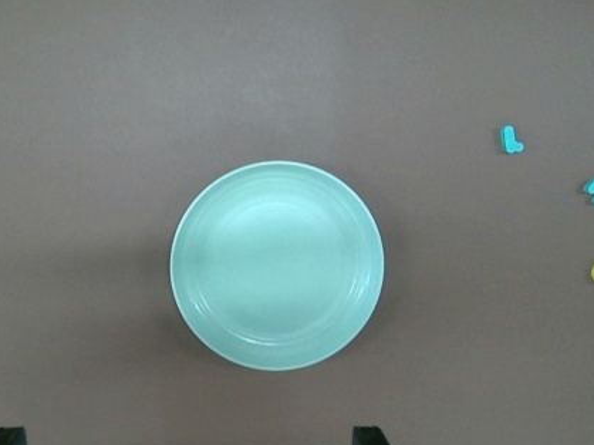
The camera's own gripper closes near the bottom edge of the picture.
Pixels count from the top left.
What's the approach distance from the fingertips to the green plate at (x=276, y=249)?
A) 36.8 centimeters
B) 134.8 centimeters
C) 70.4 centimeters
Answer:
A
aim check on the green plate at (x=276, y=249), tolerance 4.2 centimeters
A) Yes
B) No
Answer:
B
